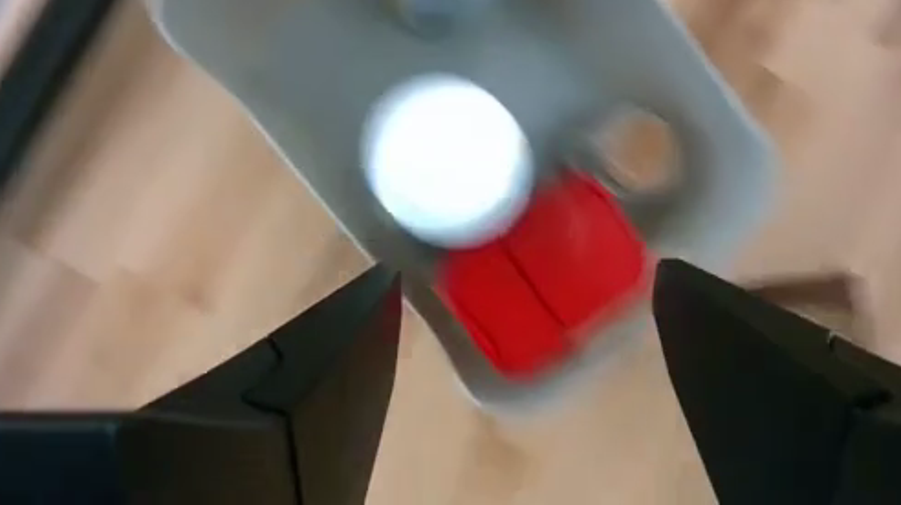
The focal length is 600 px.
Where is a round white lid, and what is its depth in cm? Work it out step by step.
Pixel: (447, 154)
Edge pixels: (391, 215), (503, 104)
Size in pixels = √((503 - 391)² + (215 - 104)²) = 158 px
Physical size ≈ 4.4 cm
Distance from the camera = focal length · physical size / size in pixels = 600 · 4.4 / 158 = 16.7 cm
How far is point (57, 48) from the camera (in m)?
0.24
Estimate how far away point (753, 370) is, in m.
0.07
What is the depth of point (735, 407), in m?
0.08
